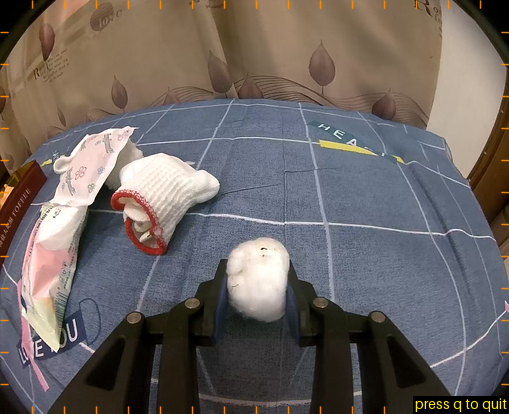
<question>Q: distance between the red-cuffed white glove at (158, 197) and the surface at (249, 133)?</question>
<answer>16.3 centimetres</answer>
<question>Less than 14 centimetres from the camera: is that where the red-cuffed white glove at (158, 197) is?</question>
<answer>Yes</answer>
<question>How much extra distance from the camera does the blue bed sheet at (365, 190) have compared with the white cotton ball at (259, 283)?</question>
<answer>8.1 centimetres</answer>
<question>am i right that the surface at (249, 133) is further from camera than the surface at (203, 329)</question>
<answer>Yes</answer>
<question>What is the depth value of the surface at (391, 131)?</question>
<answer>27.0 centimetres</answer>
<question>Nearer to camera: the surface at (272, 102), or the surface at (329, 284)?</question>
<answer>The surface at (329, 284)</answer>
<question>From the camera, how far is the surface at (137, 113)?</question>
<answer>32.0 centimetres</answer>
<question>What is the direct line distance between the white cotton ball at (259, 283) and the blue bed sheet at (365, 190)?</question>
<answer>14.6 centimetres</answer>
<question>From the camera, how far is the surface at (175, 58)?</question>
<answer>26.4 centimetres</answer>
